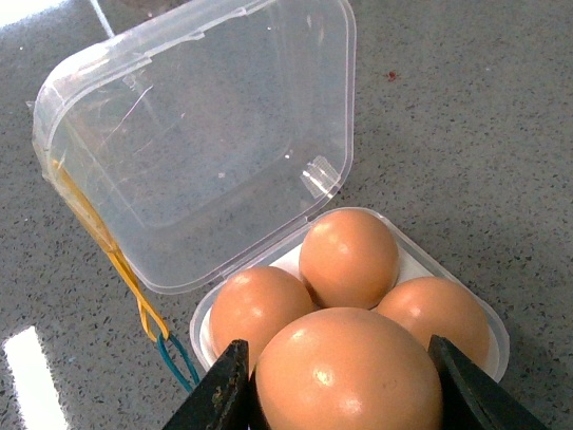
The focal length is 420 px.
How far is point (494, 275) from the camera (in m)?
0.208
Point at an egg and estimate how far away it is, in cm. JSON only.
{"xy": [347, 416], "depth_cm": 7.6}
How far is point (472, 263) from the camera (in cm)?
21.4
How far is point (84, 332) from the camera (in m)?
0.225
